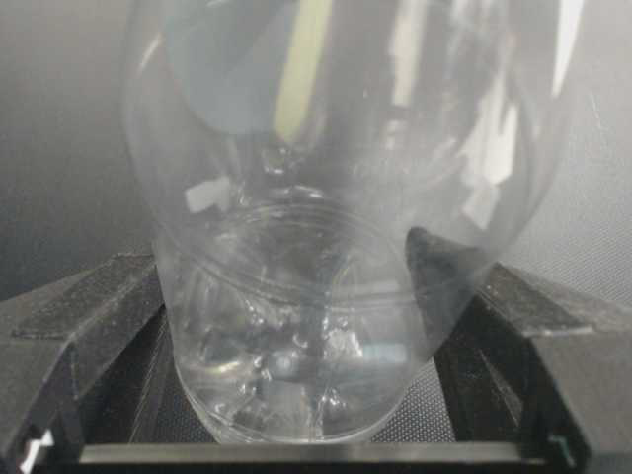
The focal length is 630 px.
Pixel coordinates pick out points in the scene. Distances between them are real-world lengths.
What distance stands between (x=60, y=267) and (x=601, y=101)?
0.179 meters

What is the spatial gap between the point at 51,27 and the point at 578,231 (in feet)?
0.620

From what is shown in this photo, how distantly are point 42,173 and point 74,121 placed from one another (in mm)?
21

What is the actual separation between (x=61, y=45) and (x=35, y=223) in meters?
0.074

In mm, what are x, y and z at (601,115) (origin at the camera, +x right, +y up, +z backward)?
(98, 39, -206)

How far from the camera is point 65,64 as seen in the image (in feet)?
0.699

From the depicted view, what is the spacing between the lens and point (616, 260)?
0.579 ft

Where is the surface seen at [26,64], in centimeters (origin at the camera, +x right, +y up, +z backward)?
(-9.5, 5.7, -21.3)

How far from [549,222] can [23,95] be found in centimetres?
17.1

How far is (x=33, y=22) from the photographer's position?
0.737 ft

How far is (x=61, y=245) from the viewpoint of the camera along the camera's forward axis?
0.176m

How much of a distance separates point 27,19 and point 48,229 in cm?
9.3

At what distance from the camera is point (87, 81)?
0.688 ft

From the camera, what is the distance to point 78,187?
0.611ft

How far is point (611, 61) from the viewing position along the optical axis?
8.61 inches

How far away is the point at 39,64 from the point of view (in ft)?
0.700

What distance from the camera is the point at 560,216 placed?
0.183m

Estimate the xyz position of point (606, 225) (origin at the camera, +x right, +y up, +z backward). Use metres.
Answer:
(0.088, 0.002, -0.183)
